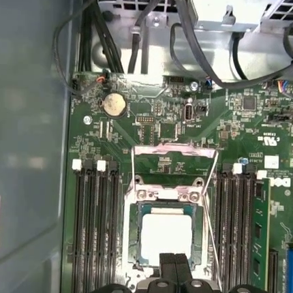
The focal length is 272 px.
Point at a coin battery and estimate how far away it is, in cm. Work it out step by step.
Position in the image: (113, 104)
Endpoints: (105, 113), (124, 95)
Apparent size = √((124 - 105)² + (113 - 95)²) = 26 px
Real size ≈ 2.3 cm
Depth = focal length · real size / apparent size = 272 · 2.3 / 26 = 24.1 cm
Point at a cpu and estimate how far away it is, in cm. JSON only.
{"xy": [162, 235], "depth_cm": 23.2}
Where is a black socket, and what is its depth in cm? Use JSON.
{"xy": [138, 223], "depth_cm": 23.6}
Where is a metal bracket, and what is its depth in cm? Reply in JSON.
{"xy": [173, 148], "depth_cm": 24.3}
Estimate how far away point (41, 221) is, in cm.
19.5
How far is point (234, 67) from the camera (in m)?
0.255
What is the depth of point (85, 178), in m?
0.237
